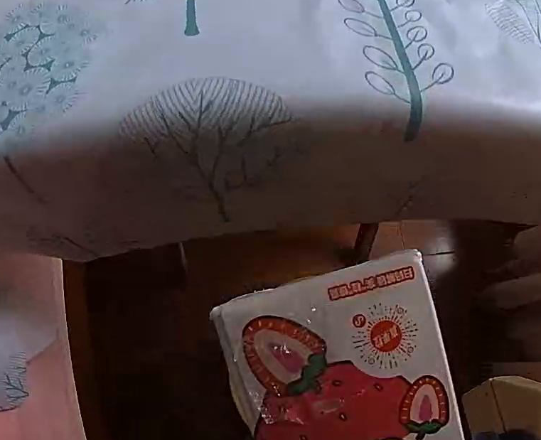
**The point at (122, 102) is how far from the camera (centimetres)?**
Maybe 15.9 centimetres.

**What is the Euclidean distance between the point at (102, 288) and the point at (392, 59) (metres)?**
Roughly 0.725 metres.

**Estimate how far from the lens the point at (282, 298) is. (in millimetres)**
Depth: 95 millimetres.

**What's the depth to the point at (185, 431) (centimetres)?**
Roughly 70.5 centimetres from the viewpoint.

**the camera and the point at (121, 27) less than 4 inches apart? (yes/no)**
No

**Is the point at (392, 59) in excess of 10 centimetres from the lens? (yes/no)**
Yes

